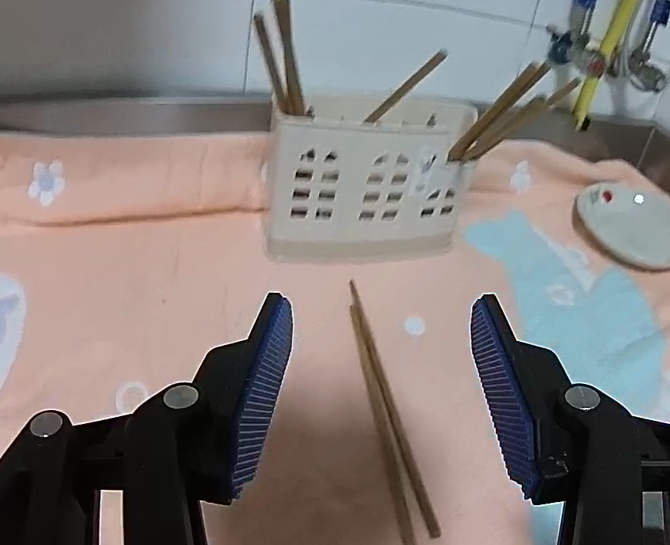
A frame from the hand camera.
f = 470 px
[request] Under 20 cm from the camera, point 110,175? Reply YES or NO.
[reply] NO
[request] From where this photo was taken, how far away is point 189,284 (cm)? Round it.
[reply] Somewhere near 40 cm.
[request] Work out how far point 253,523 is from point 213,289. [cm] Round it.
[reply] Looks like 21 cm.
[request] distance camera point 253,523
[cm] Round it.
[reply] Around 25 cm.
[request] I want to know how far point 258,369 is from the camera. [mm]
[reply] That's 98 mm.
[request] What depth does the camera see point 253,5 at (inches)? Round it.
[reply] About 16 in.
